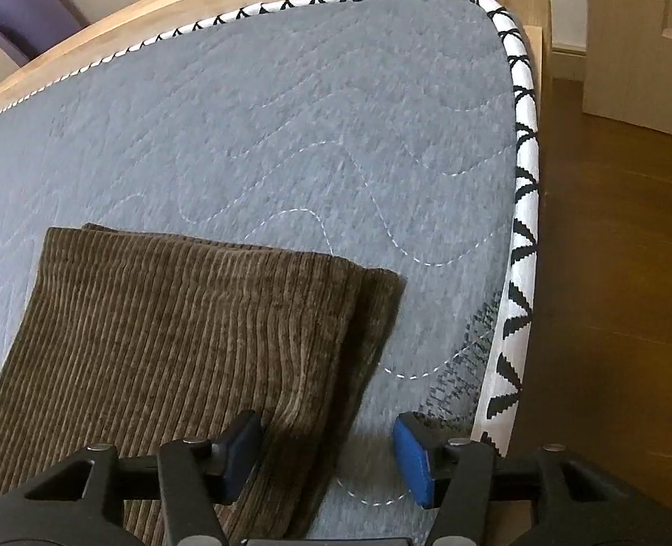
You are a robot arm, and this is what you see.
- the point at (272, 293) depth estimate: 18.6 centimeters.
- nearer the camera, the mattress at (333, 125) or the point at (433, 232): The point at (433, 232).
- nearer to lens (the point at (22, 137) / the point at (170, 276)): The point at (170, 276).
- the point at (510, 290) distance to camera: 16.6 centimeters.
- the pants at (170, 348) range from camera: 19.9 centimeters.
